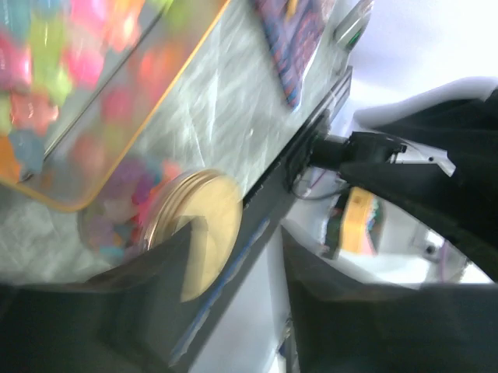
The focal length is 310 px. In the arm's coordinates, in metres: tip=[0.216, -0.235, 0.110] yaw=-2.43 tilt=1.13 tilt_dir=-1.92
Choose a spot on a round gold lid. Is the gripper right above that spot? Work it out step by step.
Round gold lid: pixel (215, 221)
Spot straight below the gripper: (158, 201)
Error right in the image ≈ 0.023 m
Error up in the image ≈ -0.018 m
Image right, in the arm's axes = (cos(yaw), sin(yaw)) = (cos(-2.43), sin(-2.43)) = (-0.757, -0.653)
Image up, in the arm's axes = (-sin(yaw), cos(yaw)) = (0.653, -0.757)
Move = error right * image right + error up * image up = 0.023 * (-0.757, -0.653) + (-0.018) * (0.653, -0.757) = (-0.029, -0.001) m
New position = tip + move = (0.216, -0.235) + (-0.029, -0.001) = (0.187, -0.236) m
Length of the move = sqrt((-0.029)^2 + (-0.001)^2) = 0.029 m
Lined up (within 0.02 m)? 0.029 >= 0.02, so no
